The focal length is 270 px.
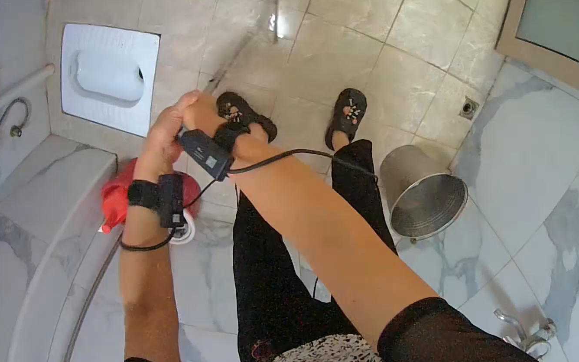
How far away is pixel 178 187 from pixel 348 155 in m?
0.547

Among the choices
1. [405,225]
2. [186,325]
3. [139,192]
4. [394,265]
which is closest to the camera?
[394,265]

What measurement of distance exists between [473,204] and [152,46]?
137.6 centimetres

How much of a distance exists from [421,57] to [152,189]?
93.2 cm

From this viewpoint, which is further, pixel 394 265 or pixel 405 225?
pixel 405 225

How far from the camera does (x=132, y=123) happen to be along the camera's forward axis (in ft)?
3.192

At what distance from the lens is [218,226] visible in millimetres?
1239

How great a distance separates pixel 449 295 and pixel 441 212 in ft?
1.205

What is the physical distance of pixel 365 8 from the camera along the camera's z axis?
0.716 meters

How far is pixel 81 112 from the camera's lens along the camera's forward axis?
936 mm

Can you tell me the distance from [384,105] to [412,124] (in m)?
0.163

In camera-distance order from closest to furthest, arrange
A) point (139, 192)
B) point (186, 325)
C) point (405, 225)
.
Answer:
1. point (139, 192)
2. point (186, 325)
3. point (405, 225)

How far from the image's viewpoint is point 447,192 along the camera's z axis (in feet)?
3.015

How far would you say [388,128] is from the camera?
3.276ft

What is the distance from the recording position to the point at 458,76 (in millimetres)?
845

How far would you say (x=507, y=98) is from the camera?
764 mm

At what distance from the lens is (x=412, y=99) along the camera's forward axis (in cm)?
92.4

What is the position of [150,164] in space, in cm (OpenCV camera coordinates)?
(-19.4, -1.8, 33.6)

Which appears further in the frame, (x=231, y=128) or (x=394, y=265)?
(x=231, y=128)

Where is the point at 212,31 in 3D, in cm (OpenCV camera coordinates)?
(-27.2, -48.6, 76.3)

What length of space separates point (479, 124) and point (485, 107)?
0.267 feet

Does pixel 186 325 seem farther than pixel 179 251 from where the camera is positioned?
No

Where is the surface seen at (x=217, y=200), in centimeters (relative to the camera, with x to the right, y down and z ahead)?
(-33.8, 9.4, 121.9)
